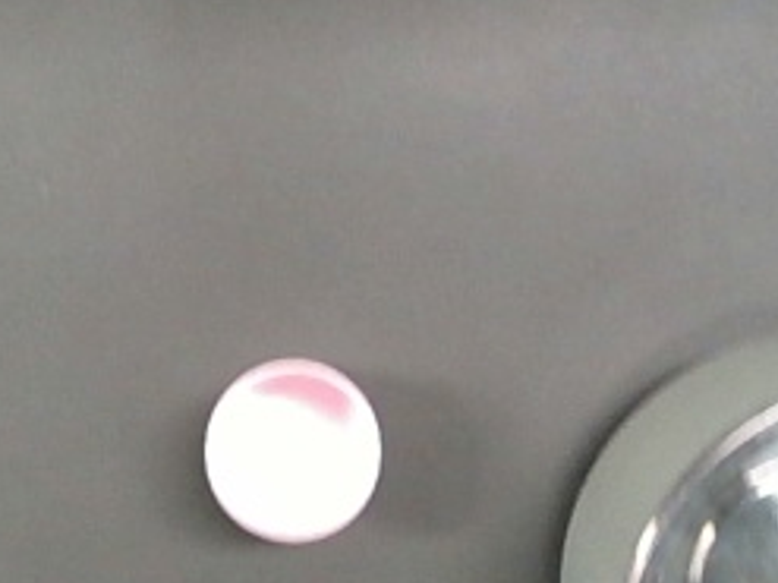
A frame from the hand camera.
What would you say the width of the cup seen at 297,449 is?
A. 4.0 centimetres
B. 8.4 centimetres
B
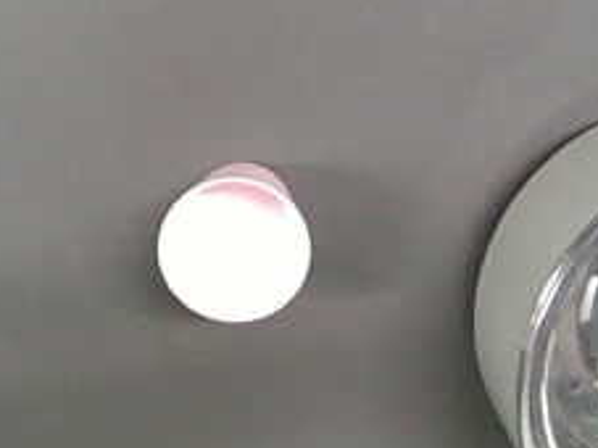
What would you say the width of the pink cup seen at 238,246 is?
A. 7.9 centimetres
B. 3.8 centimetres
A
